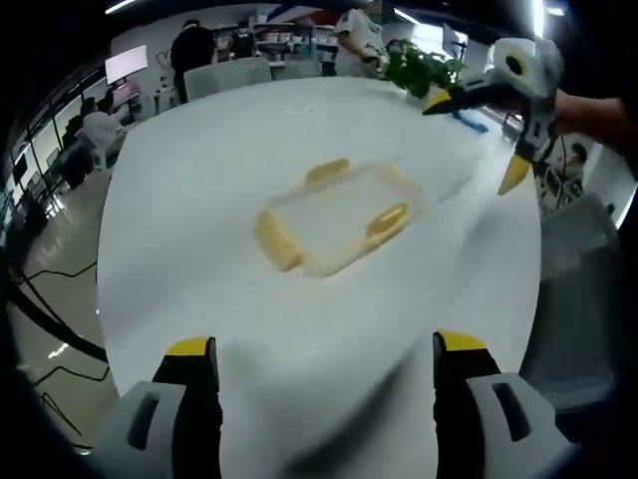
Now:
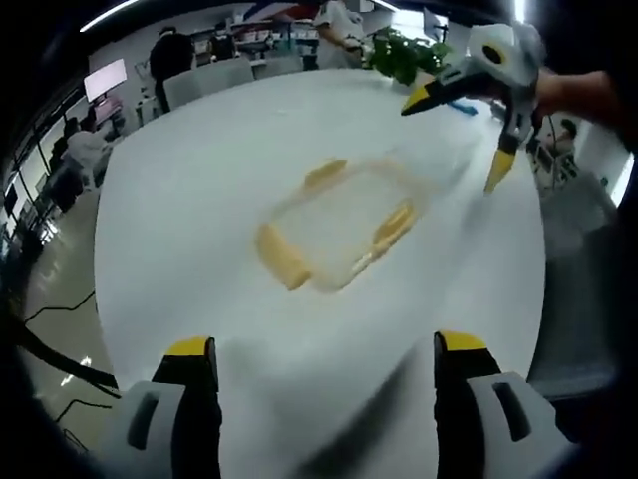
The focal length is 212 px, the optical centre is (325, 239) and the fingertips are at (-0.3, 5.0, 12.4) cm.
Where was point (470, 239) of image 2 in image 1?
[465, 246]
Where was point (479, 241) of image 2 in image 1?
[476, 249]
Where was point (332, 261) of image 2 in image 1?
[325, 249]
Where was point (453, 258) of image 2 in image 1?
[448, 262]
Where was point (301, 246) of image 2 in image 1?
[297, 233]
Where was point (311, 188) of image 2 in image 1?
[313, 183]
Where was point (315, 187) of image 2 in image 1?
[317, 182]
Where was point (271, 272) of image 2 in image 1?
[267, 254]
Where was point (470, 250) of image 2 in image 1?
[464, 256]
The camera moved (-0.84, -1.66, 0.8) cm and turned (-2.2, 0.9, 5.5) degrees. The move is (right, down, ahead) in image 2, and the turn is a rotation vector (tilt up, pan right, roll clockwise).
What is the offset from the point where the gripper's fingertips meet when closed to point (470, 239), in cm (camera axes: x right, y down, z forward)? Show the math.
In image 1: (465, 246)
Lens distortion: too large to triangulate
Depth by eye: about 21.0 cm
Right of the camera: about 17.2 cm
Down from the camera: about 0.1 cm
Offset = (right, down, depth) - fingertips = (17.2, 0.1, 21.0) - (-0.3, 5.0, 12.4) = (17.5, -4.9, 8.6) cm
Between the fingers? no
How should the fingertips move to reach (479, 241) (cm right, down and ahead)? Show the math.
In image 1: (476, 249)
Lens distortion: too large to triangulate
Depth by eye: about 20.9 cm
Right of the camera: about 18.9 cm
Down from the camera: about 0.3 cm
Offset = (right, down, depth) - fingertips = (18.9, 0.3, 20.9) - (-0.3, 5.0, 12.4) = (19.2, -4.7, 8.5) cm
Between the fingers? no
